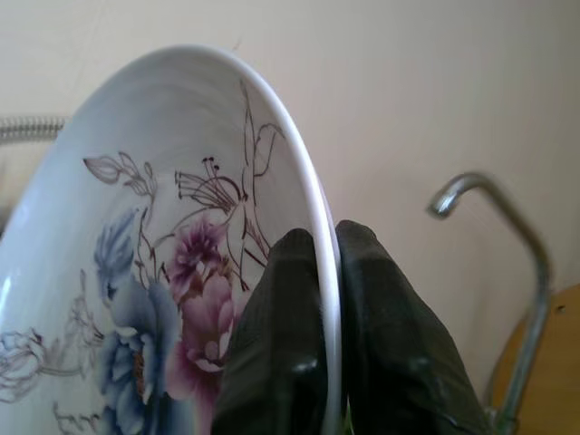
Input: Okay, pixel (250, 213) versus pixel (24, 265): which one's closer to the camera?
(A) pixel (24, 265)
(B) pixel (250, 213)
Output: (B) pixel (250, 213)
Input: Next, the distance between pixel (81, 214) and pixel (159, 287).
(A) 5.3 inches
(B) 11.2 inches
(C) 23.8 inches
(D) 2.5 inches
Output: (D) 2.5 inches
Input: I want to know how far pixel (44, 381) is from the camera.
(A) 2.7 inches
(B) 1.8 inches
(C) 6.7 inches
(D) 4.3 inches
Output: (C) 6.7 inches
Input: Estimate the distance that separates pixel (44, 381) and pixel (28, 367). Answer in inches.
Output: 0.4 inches
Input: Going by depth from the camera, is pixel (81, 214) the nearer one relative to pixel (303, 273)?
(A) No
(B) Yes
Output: (A) No
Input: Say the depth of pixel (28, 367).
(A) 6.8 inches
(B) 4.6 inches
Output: (A) 6.8 inches
